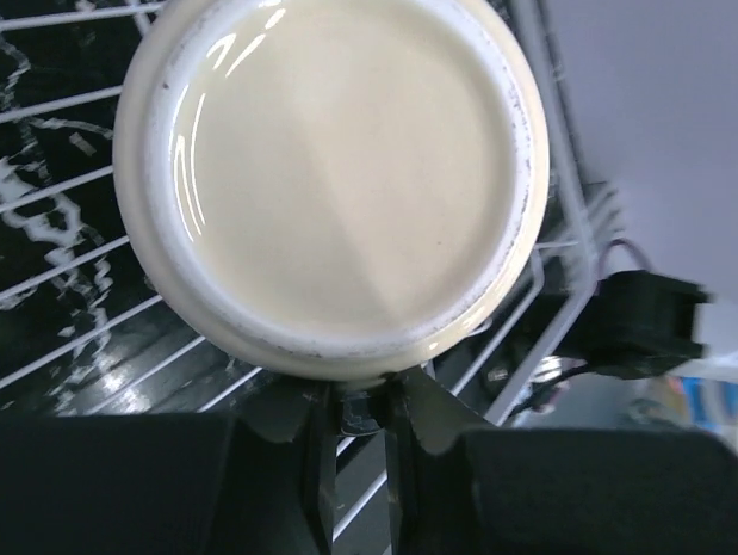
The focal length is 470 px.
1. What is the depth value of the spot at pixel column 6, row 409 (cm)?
About 19.5 centimetres.
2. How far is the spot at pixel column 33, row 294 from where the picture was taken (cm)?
The spot at pixel column 33, row 294 sits about 20.2 centimetres away.
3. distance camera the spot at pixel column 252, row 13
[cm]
It's roughly 8.3 centimetres from the lens.
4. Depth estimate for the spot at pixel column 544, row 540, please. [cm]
The spot at pixel column 544, row 540 sits about 3.2 centimetres away.
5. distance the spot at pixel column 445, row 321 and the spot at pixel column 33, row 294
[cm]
roughly 19.7 centimetres
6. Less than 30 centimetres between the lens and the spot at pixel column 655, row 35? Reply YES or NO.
NO
